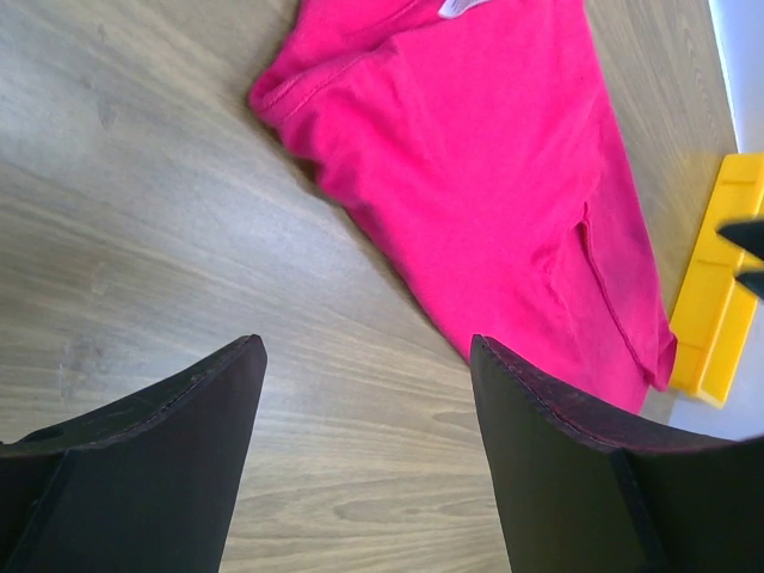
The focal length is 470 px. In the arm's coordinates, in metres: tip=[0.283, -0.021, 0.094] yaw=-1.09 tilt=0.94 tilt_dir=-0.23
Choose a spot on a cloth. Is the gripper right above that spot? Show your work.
Cloth: at (462, 136)
Going straight down, the gripper lands at: (246, 298)
Error right in the image ≈ 0.136 m
Error up in the image ≈ 0.078 m
Image right, in the arm's axes = (cos(yaw), sin(yaw)) = (cos(-1.09), sin(-1.09)) = (0.462, -0.887)
Image up, in the arm's axes = (-sin(yaw), cos(yaw)) = (0.887, 0.462)
Move = error right × image right + error up × image up = 0.136 × (0.462, -0.887) + 0.078 × (0.887, 0.462) = (0.132, -0.085) m
New position = tip + move = (0.283, -0.021) + (0.132, -0.085) = (0.415, -0.106) m
Length of the move = √(0.132² + (-0.085)²) = 0.157 m
Lined up (within 0.02 m)? 0.157 ≥ 0.02, so no
